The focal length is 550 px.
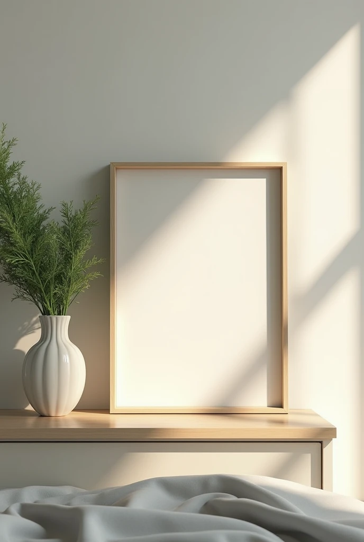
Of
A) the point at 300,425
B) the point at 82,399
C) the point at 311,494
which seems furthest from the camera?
the point at 82,399

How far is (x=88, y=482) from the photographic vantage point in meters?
1.61

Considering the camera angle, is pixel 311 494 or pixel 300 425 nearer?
pixel 311 494

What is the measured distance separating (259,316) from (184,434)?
527mm

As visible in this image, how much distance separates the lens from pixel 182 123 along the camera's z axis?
2006mm

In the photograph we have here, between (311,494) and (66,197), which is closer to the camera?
(311,494)

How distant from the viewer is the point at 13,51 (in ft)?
6.59

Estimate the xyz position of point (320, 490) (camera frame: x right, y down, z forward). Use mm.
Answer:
(302, 476, 1197)

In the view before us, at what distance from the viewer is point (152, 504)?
113 centimetres

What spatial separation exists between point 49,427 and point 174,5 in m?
1.53

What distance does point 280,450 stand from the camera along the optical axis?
163cm

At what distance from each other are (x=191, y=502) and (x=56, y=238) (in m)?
1.00

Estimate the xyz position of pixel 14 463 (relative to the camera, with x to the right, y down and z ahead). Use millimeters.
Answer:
(-489, 561, 1609)

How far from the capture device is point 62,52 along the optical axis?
6.60 feet

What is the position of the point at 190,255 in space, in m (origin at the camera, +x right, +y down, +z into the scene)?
(0.03, -0.05, 1.95)

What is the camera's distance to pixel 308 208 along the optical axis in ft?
6.57

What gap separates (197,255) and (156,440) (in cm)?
66

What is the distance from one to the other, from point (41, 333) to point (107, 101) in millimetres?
866

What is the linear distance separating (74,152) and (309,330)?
1.07 meters

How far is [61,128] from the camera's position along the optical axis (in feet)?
6.58

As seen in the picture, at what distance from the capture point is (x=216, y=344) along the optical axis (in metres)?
1.93

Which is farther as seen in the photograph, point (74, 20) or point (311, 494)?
point (74, 20)

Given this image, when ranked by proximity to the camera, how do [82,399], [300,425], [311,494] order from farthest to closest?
[82,399] → [300,425] → [311,494]
